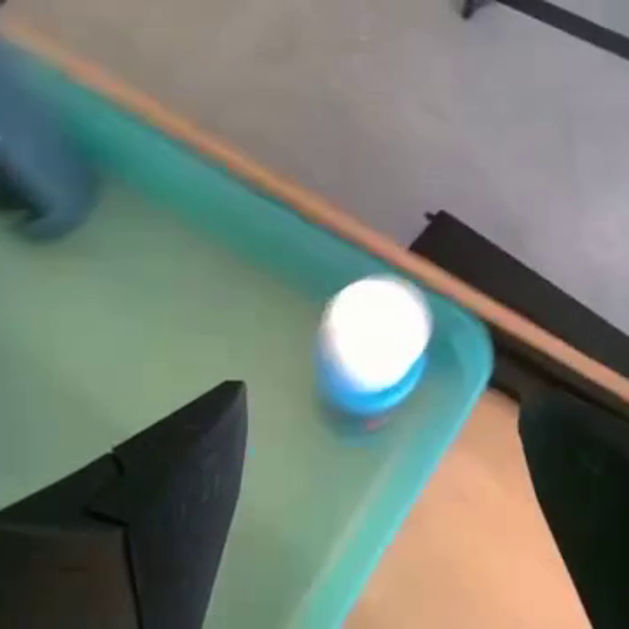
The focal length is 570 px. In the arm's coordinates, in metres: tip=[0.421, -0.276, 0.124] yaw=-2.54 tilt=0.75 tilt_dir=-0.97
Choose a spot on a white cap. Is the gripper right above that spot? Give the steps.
White cap: pixel (374, 346)
Where the gripper would land: (362, 478)
Offset right in the image: about 0.000 m
Offset up in the image: about 0.026 m
Image right, in the arm's axes = (cos(yaw), sin(yaw)) = (cos(-2.54), sin(-2.54)) = (-0.824, -0.566)
Image up, in the arm's axes = (-sin(yaw), cos(yaw)) = (0.566, -0.824)
Move = offset right * image right + offset up * image up = 0.000 * (-0.824, -0.566) + 0.026 * (0.566, -0.824) = (0.015, -0.021) m
Goal = tip + move = (0.421, -0.276) + (0.015, -0.021) = (0.436, -0.297) m
Distance to move = sqrt(0.015^2 + (-0.021)^2) = 0.026 m
Lined up (within 0.02 m)? 0.026 >= 0.02, so no
